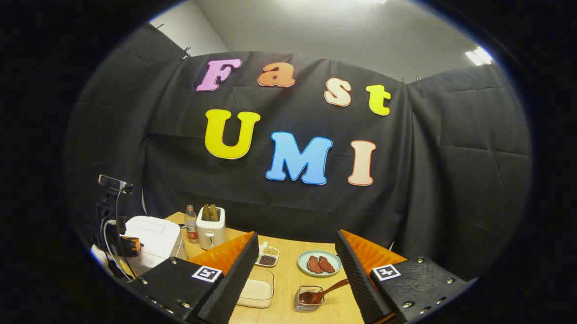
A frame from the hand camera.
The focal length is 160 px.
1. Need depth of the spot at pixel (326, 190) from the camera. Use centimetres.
The camera sees the spot at pixel (326, 190) at a depth of 86.8 cm.
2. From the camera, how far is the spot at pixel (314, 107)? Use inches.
Along the camera's viewing axis, the spot at pixel (314, 107) is 34.3 in out.
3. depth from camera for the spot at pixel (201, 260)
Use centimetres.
The camera is separated from the spot at pixel (201, 260) by 7.8 cm.
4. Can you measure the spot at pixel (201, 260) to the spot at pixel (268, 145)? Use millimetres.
The spot at pixel (201, 260) and the spot at pixel (268, 145) are 804 mm apart.
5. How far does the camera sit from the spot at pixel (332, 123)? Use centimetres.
The spot at pixel (332, 123) sits 87.6 cm from the camera.
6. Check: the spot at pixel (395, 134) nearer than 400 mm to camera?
No
